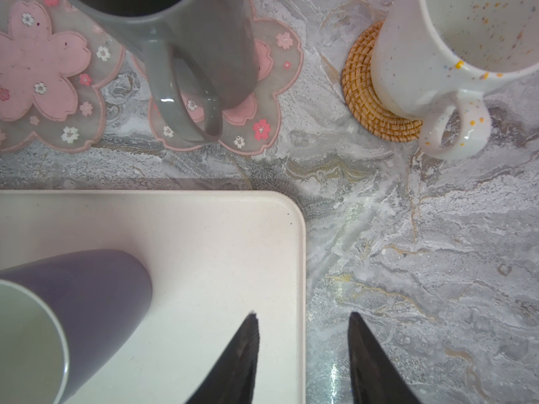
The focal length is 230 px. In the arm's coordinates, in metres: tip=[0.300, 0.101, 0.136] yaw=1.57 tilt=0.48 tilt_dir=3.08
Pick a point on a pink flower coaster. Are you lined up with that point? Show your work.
Pink flower coaster: at (47, 58)
Where the gripper would land: (295, 255)
Gap right in the picture ≈ -0.219 m
Gap up in the picture ≈ 0.167 m
Picture right, in the arm's axes = (cos(yaw), sin(yaw)) = (cos(1.57), sin(1.57)) = (0.001, 1.000)
Picture up, in the arm's axes = (-sin(yaw), cos(yaw)) = (-1.000, 0.001)
Move = gap right × picture right + gap up × picture up = -0.219 × (0.001, 1.000) + 0.167 × (-1.000, 0.001) = (-0.167, -0.219) m
Target = tip + move = (0.300, 0.101) + (-0.167, -0.219) = (0.133, -0.118) m
Distance to move = √((-0.167)² + (-0.219)²) = 0.275 m
Lined up (within 0.02 m)? 0.275 ≥ 0.02, so no
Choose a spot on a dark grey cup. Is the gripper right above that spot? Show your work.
Dark grey cup: at (191, 39)
Where the gripper would land: (295, 255)
Gap right in the picture ≈ -0.053 m
Gap up in the picture ≈ 0.123 m
Picture right, in the arm's axes = (cos(yaw), sin(yaw)) = (cos(1.57), sin(1.57)) = (0.001, 1.000)
Picture up, in the arm's axes = (-sin(yaw), cos(yaw)) = (-1.000, 0.001)
Move = gap right × picture right + gap up × picture up = -0.053 × (0.001, 1.000) + 0.123 × (-1.000, 0.001) = (-0.123, -0.053) m
Target = tip + move = (0.300, 0.101) + (-0.123, -0.053) = (0.177, 0.048) m
Distance to move = √((-0.123)² + (-0.053)²) = 0.134 m
Lined up (within 0.02 m)? 0.134 ≥ 0.02, so no
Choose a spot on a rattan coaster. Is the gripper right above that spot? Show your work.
Rattan coaster: at (393, 128)
Where the gripper would land: (295, 255)
Gap right in the picture ≈ 0.093 m
Gap up in the picture ≈ 0.112 m
Picture right, in the arm's axes = (cos(yaw), sin(yaw)) = (cos(1.57), sin(1.57)) = (0.001, 1.000)
Picture up, in the arm's axes = (-sin(yaw), cos(yaw)) = (-1.000, 0.001)
Move = gap right × picture right + gap up × picture up = 0.093 × (0.001, 1.000) + 0.112 × (-1.000, 0.001) = (-0.112, 0.093) m
Target = tip + move = (0.300, 0.101) + (-0.112, 0.093) = (0.188, 0.194) m
Distance to move = √((-0.112)² + 0.093²) = 0.146 m
Lined up (within 0.02 m)? 0.146 ≥ 0.02, so no
